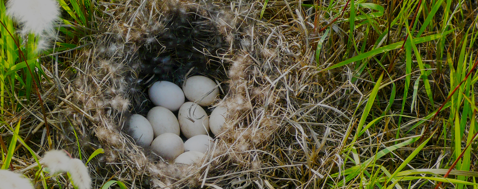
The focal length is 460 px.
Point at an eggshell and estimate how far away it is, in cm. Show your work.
Location: (192, 120)
Edges: (185, 102), (199, 134)
Size in pixels = √((199 - 185)² + (134 - 102)²) = 35 px
Actual size ≈ 5.3 cm
Depth = focal length × actual size / size in pixels = 460 × 5.3 / 35 = 69.7 cm
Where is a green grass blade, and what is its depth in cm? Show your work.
Location: (385, 49)
Edges: (321, 70), (452, 30)
Size in pixels = √((452 - 321)² + (70 - 30)²) = 137 px
Actual size ≈ 18.2 cm
Depth = focal length × actual size / size in pixels = 460 × 18.2 / 137 = 61.1 cm
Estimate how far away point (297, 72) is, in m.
0.651
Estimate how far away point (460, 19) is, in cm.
72.2
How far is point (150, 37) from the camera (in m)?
0.678
